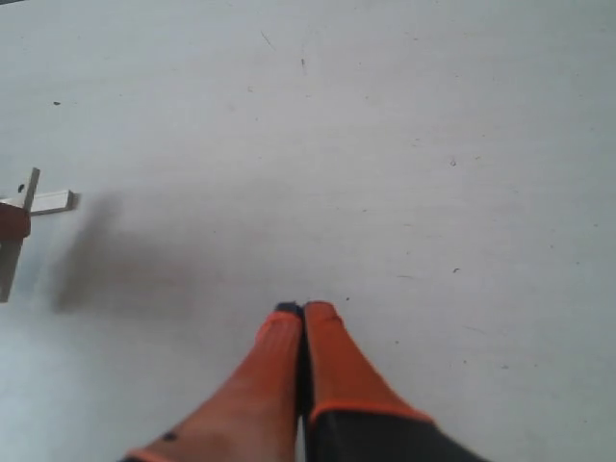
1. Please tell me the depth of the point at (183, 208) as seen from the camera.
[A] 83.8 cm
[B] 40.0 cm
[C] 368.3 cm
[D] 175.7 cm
[B]
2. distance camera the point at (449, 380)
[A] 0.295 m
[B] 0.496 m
[A]
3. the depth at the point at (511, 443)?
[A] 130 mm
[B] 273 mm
[B]
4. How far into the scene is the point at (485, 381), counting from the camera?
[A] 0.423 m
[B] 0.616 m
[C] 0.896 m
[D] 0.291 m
[D]
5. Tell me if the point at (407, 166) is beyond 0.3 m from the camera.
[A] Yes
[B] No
[A]
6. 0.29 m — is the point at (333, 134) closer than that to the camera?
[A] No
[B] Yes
[A]
